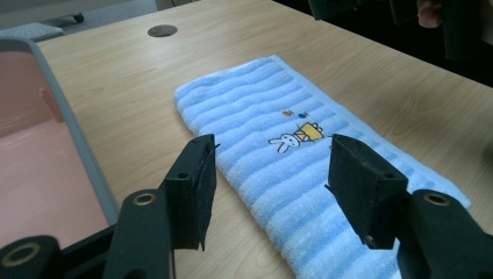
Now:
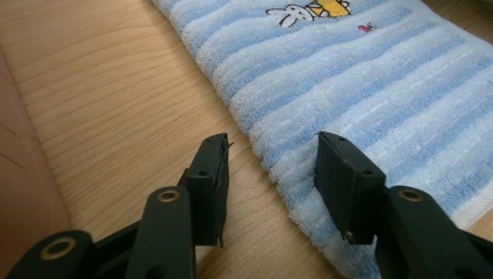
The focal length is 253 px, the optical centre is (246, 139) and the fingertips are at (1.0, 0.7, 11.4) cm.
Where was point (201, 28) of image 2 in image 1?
[228, 157]
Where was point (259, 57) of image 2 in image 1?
[266, 177]
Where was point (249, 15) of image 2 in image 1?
[258, 147]
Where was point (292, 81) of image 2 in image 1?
[288, 192]
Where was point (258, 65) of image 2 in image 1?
[266, 182]
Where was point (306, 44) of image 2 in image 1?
[295, 165]
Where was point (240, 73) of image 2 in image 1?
[255, 189]
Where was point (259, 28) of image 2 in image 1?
[265, 156]
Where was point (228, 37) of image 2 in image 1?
[246, 164]
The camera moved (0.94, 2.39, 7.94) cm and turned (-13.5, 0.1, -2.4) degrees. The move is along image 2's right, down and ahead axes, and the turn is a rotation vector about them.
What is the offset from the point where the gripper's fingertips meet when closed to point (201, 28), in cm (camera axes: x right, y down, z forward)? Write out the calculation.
Match in image 1: (228, 157)
Lens distortion: small
With the camera's turn undone = (228, 157) rotated by (13.5, -0.1, 2.4) degrees = (228, 96)
Parallax in y = 96 − 28 = 68 px
Pixels from centre = 96 − 139 = -43 px
Depth = (focal length × move down − pixels from centre × move ahead) ÷ parallax = (253 × 2.39 − (-43) × 7.94) ÷ 68 = (604.67 − (-341.42)) ÷ 68 = 946.09 ÷ 68 = 13.9 cm
Right of the camera = (x − centre x) × depth ÷ focal length = (201 − 246) × 13.9 ÷ 253 = -2.5 cm
Down from the camera = (y − centre y) × depth ÷ focal length = (28 − 139) × 13.9 ÷ 253 = -6.1 cm
Offset = (right, down, depth) − fingertips = (-2.5, -6.1, 13.9) − (1.0, 0.7, 11.4) = (-3.5, -6.8, 2.5) cm
Between the fingers? no
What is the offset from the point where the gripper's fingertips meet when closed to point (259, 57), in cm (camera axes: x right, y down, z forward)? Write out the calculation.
Match in image 1: (266, 177)
Lens distortion: small
With the camera's turn undone = (266, 177) rotated by (13.5, -0.1, 2.4) degrees = (265, 118)
Parallax in y = 118 − 57 = 61 px
Pixels from centre = 118 − 139 = -21 px
Depth = (focal length × move down − pixels from centre × move ahead) ÷ parallax = (253 × 2.39 − (-21) × 7.94) ÷ 61 = (604.67 − (-166.74)) ÷ 61 = 771.41 ÷ 61 = 12.6 cm
Right of the camera = (x − centre x) × depth ÷ focal length = (259 − 246) × 12.6 ÷ 253 = 0.6 cm
Down from the camera = (y − centre y) × depth ÷ focal length = (57 − 139) × 12.6 ÷ 253 = -4.1 cm
Offset = (right, down, depth) − fingertips = (0.6, -4.1, 12.6) − (1.0, 0.7, 11.4) = (-0.4, -4.8, 1.2) cm
Between the fingers? no
